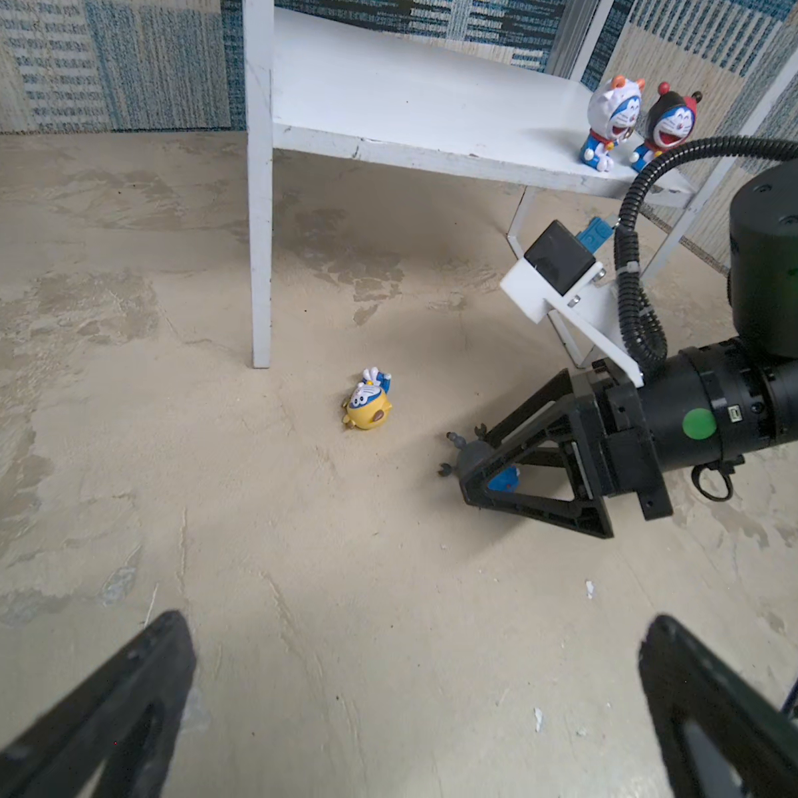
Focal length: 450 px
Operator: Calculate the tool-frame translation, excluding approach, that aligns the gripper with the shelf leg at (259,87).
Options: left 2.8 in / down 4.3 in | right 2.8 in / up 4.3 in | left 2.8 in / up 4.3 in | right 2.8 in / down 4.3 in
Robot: left 2.8 in / up 4.3 in
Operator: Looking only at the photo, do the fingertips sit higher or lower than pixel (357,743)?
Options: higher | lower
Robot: higher
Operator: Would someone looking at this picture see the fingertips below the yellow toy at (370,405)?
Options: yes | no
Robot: yes
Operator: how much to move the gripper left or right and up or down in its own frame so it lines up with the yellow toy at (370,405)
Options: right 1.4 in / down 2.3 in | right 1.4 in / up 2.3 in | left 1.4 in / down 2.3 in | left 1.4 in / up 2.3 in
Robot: left 1.4 in / down 2.3 in
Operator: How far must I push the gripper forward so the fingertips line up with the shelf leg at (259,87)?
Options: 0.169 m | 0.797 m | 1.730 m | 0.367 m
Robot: 0.169 m
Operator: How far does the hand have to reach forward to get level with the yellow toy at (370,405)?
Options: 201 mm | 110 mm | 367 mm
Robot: 201 mm
